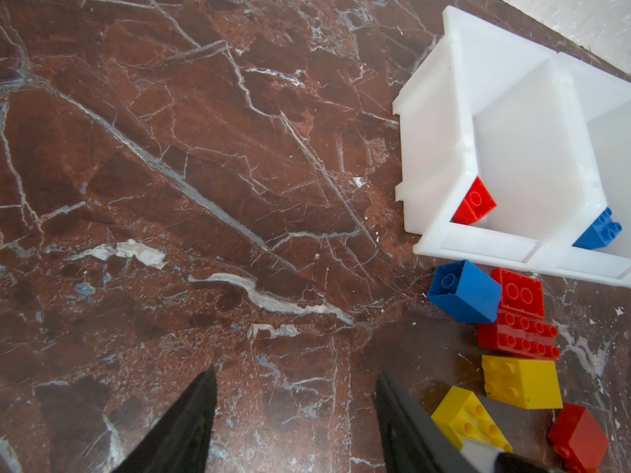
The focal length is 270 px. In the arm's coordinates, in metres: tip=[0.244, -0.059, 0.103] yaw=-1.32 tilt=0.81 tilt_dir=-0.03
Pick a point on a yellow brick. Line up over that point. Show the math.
Yellow brick: pixel (521, 381)
Where the gripper would land: (253, 357)
Gap right in the image ≈ 0.197 m
Gap up in the image ≈ -0.021 m
Image right, in the arm's axes = (cos(yaw), sin(yaw)) = (cos(-1.32), sin(-1.32)) = (0.248, -0.969)
Image up, in the arm's axes = (-sin(yaw), cos(yaw)) = (0.969, 0.248)
Move = gap right · image right + gap up · image up = 0.197 · (0.248, -0.969) + (-0.021) · (0.969, 0.248) = (0.029, -0.196) m
Goal = tip + move = (0.244, -0.059) + (0.029, -0.196) = (0.273, -0.255) m
Length of the move = √(0.029² + (-0.196)²) = 0.198 m
Lined up already (within 0.02 m)? 0.198 ≥ 0.02, so no
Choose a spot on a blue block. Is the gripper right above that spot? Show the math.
Blue block: pixel (466, 293)
Where the gripper would land: (253, 357)
Gap right in the image ≈ 0.158 m
Gap up in the image ≈ 0.040 m
Image right, in the arm's axes = (cos(yaw), sin(yaw)) = (cos(-1.32), sin(-1.32)) = (0.248, -0.969)
Image up, in the arm's axes = (-sin(yaw), cos(yaw)) = (0.969, 0.248)
Move = gap right · image right + gap up · image up = 0.158 · (0.248, -0.969) + 0.040 · (0.969, 0.248) = (0.078, -0.143) m
Goal = tip + move = (0.244, -0.059) + (0.078, -0.143) = (0.322, -0.202) m
Length of the move = √(0.078² + (-0.143)²) = 0.163 m
Lined up (within 0.02 m)? 0.163 ≥ 0.02, so no
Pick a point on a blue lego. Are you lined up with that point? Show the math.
Blue lego: pixel (597, 237)
Where the gripper would land: (253, 357)
Gap right in the image ≈ 0.317 m
Gap up in the image ≈ 0.090 m
Image right, in the arm's axes = (cos(yaw), sin(yaw)) = (cos(-1.32), sin(-1.32)) = (0.248, -0.969)
Image up, in the arm's axes = (-sin(yaw), cos(yaw)) = (0.969, 0.248)
Move = gap right · image right + gap up · image up = 0.317 · (0.248, -0.969) + 0.090 · (0.969, 0.248) = (0.166, -0.285) m
Goal = tip + move = (0.244, -0.059) + (0.166, -0.285) = (0.410, -0.344) m
Length of the move = √(0.166² + (-0.285)²) = 0.330 m
Lined up (within 0.02 m)? 0.330 ≥ 0.02, so no
